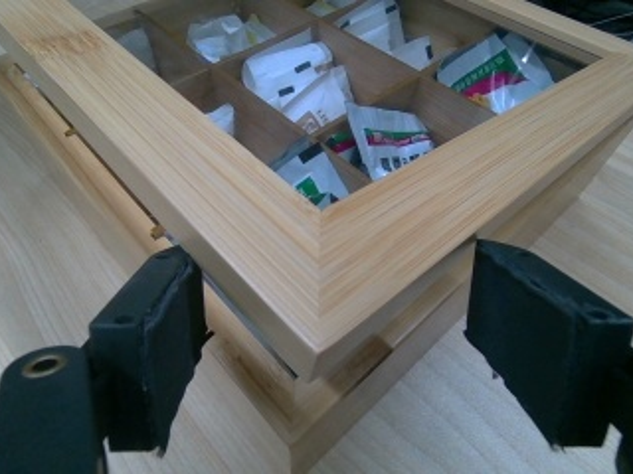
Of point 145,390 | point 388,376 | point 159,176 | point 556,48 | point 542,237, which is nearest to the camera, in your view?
point 145,390

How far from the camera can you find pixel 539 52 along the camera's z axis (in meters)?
0.224

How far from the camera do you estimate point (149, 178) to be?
0.090 m

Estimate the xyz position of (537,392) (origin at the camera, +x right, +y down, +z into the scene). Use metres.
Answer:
(0.038, 0.027, 0.076)

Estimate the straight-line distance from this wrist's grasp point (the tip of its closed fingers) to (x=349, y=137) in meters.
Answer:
0.083

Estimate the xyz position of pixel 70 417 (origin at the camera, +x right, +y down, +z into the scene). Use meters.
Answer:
(-0.030, 0.022, 0.052)

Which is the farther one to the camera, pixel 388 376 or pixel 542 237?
pixel 542 237

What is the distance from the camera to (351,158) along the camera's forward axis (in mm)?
178

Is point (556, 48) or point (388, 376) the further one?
point (556, 48)

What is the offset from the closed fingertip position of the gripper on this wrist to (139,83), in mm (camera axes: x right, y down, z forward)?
(-55, -50, 8)

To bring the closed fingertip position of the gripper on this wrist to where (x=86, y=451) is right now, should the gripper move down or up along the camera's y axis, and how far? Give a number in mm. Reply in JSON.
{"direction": "down", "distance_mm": 18}

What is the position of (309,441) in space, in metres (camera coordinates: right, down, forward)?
(-0.002, 0.050, 0.105)

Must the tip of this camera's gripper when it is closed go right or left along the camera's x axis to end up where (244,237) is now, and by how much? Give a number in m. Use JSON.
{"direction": "left", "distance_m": 0.018}

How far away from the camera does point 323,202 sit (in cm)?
14.6

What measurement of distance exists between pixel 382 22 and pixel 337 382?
22.6cm

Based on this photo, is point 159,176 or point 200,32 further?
point 200,32

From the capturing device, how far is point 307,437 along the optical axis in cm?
9.8

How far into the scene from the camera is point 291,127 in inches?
6.91

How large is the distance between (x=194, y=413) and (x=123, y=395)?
12.6 cm

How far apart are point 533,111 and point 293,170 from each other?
86mm

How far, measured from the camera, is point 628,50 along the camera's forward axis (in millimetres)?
205

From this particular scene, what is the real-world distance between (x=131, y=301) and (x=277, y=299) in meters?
0.024

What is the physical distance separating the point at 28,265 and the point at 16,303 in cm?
2.2

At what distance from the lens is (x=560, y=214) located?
0.247m

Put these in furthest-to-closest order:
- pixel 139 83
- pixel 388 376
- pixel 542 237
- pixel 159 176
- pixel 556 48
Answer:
pixel 542 237, pixel 556 48, pixel 388 376, pixel 139 83, pixel 159 176

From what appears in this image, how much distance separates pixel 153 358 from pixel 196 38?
0.761 ft

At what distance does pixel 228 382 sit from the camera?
187 mm
